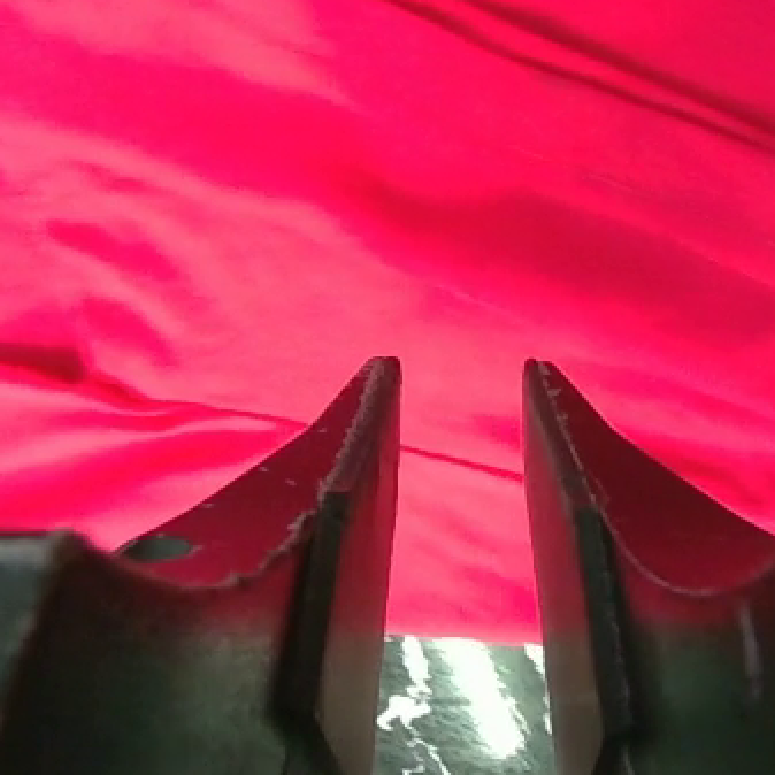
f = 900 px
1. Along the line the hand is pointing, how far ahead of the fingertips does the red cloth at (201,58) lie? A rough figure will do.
Roughly 6cm
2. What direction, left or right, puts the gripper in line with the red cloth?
Left
